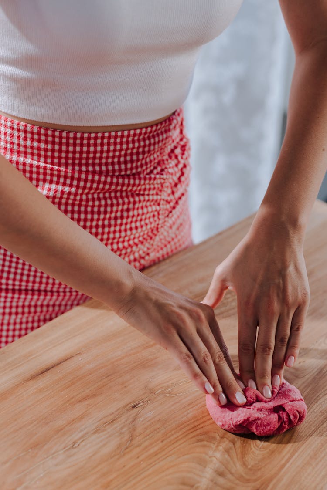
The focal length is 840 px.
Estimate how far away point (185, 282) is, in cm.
100.1
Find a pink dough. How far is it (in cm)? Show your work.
Location: (261, 411)
Edge pixels: (212, 418), (305, 406)
Size in the image = sqrt((305 - 212)**2 + (418 - 406)**2) = 94 px
Physical size ~ 9.0 cm
Depth = focal length * physical size / size in the image = 840 * 9.0 / 94 = 80.4 cm
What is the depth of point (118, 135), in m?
0.942
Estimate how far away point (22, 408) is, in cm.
83.0
